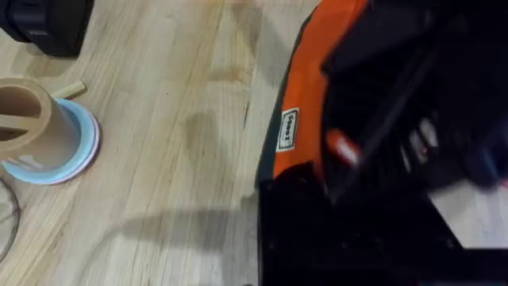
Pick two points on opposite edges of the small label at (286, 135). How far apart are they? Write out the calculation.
True size ≈ 3.0 cm
Opposite edges: (285, 150), (289, 110)
Apparent size = √((289 - 285)² + (150 - 110)²) = 40 px
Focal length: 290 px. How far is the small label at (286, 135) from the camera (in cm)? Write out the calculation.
Distance from the camera = focal length · true size / apparent size = 290 · 3.0 / 40 = 21.8 cm
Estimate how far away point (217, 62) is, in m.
0.309
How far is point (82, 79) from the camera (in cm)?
29.5
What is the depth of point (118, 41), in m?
0.312
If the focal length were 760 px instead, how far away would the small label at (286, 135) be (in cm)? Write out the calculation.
Distance from the camera = focal length · true size / apparent size = 760 · 3.0 / 40 = 57.0 cm
